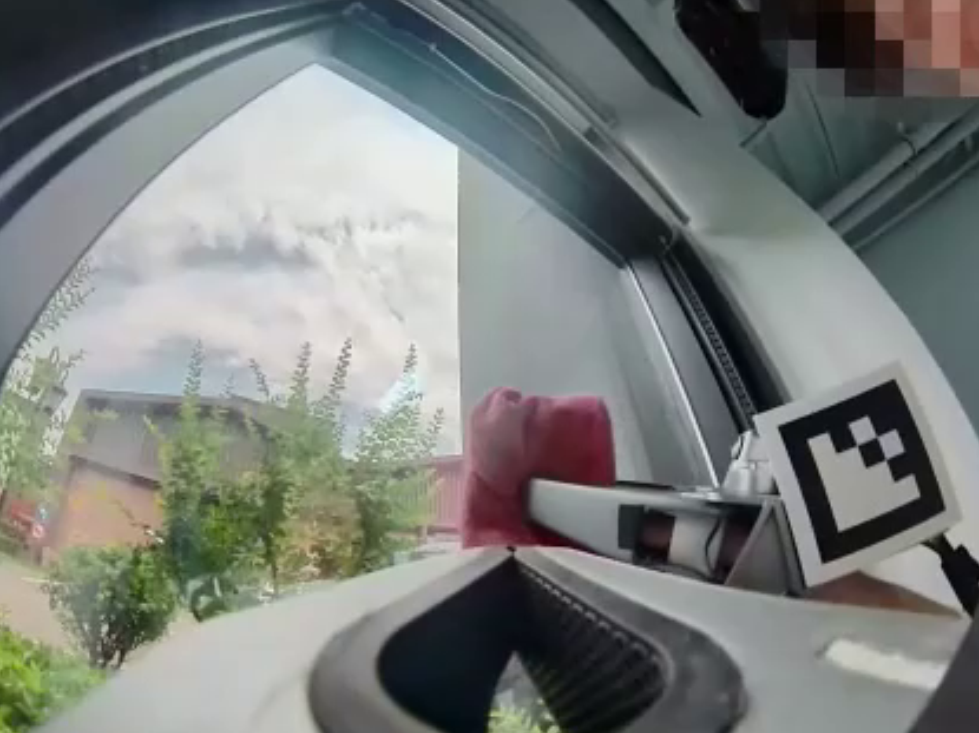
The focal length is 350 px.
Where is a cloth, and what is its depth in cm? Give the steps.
Position in the image: (520, 437)
Endpoints: (465, 467), (614, 467)
Apparent size = 614 - 465 = 149 px
Physical size ~ 8.4 cm
Distance = focal length * physical size / apparent size = 350 * 8.4 / 149 = 19.7 cm
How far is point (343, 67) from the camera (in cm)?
37.2
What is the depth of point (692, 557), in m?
0.13
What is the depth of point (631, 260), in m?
0.70
